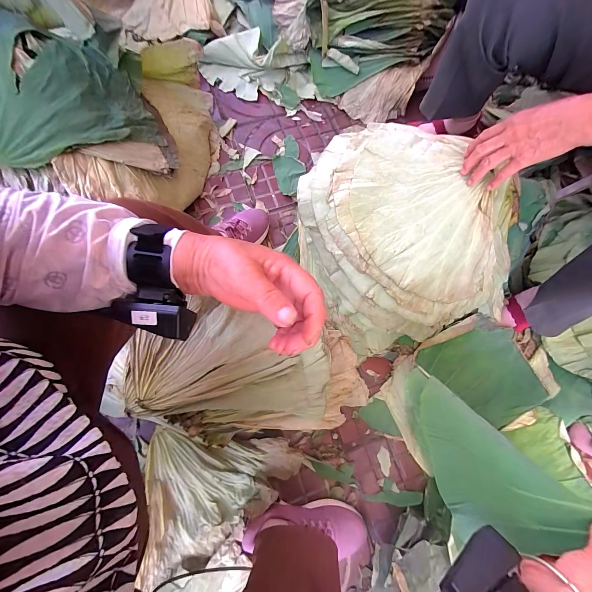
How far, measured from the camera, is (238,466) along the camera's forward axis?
610mm

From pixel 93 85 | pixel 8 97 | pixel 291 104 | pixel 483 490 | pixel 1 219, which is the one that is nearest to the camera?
pixel 1 219

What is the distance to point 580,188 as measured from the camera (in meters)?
0.697

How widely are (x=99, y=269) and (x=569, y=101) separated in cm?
58.1

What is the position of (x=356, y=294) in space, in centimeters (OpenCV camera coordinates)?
(12.7, -0.3, 60.5)

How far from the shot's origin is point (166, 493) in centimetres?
57.3

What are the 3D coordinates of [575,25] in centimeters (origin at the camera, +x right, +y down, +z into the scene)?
(42.7, -41.3, 44.1)

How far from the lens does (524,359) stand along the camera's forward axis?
0.683 m

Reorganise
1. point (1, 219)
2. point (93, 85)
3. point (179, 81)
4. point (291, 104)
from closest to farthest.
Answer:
point (1, 219) → point (93, 85) → point (179, 81) → point (291, 104)

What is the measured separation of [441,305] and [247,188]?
0.579 m

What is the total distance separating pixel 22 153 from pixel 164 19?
0.705m

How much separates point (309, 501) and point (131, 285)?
0.587 m

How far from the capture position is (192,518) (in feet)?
1.869

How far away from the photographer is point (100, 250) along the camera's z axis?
0.788 ft

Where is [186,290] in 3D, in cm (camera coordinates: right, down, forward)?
(-10.2, -0.5, 26.7)

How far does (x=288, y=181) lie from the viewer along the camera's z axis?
806 millimetres

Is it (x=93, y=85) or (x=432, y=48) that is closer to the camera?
(x=93, y=85)

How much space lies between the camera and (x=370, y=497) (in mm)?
611

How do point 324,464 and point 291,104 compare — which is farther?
point 291,104

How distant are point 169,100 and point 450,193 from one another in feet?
2.329

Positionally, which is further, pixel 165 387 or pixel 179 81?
pixel 179 81

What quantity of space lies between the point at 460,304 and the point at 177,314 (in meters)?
0.531

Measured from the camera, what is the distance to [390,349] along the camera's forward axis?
2.200 ft
